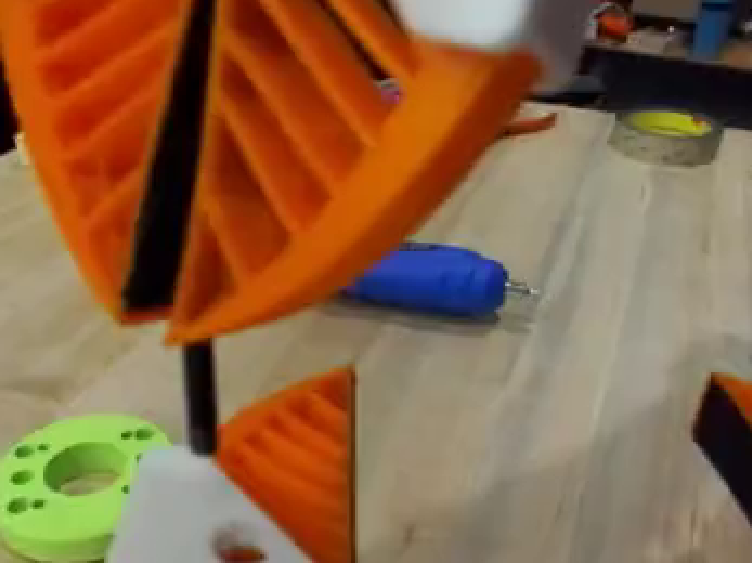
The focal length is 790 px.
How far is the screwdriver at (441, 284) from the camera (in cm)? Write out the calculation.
Real size ≈ 4.4 cm
Edges: (438, 312), (446, 245)
Apparent size = sqrt((446 - 438)^2 + (312 - 245)^2) = 67 px
Distance = focal length * real size / apparent size = 790 * 4.4 / 67 = 51.9 cm
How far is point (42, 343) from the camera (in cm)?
50.3
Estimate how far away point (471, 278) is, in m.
0.508
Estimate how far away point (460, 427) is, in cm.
43.9
